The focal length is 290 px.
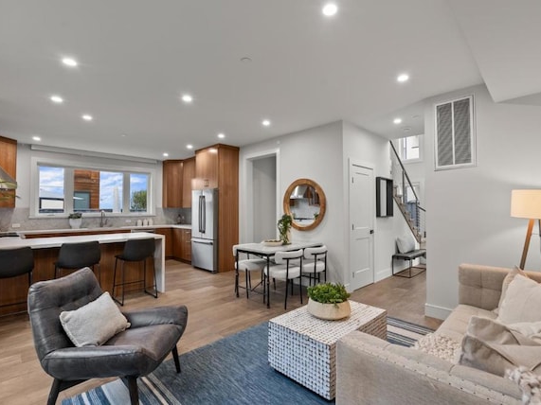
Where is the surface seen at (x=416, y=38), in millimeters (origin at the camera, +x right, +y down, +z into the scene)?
(1213, -1364, 2343)

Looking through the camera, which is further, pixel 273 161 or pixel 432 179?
pixel 273 161

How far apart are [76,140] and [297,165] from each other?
14.7 ft

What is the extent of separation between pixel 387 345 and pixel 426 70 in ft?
9.19

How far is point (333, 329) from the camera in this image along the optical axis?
2.14 m

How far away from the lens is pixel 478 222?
10.6 ft

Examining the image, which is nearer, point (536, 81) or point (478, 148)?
point (536, 81)

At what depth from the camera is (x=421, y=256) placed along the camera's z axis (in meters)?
6.57

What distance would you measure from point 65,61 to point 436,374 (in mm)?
3700

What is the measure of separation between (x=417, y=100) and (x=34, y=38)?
4.04 m

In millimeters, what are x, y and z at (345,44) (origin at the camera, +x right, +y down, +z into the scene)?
(649, -1363, 2465)

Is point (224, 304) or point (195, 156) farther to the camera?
point (195, 156)

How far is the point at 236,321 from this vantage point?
11.4 ft

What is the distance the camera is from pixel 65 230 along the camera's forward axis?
20.5 feet

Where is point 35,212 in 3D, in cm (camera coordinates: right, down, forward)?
(-500, 21, 637)

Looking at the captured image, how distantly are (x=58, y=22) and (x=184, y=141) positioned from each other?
381 centimetres

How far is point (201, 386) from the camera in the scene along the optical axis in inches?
86.8

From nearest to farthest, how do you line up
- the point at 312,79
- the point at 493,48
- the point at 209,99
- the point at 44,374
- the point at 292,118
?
the point at 493,48 < the point at 44,374 < the point at 312,79 < the point at 209,99 < the point at 292,118

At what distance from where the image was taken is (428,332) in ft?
10.0

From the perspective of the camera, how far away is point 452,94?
3.39 m

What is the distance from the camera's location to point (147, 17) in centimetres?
217

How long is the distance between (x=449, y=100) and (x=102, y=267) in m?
5.27

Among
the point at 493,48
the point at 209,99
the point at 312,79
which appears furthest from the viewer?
the point at 209,99
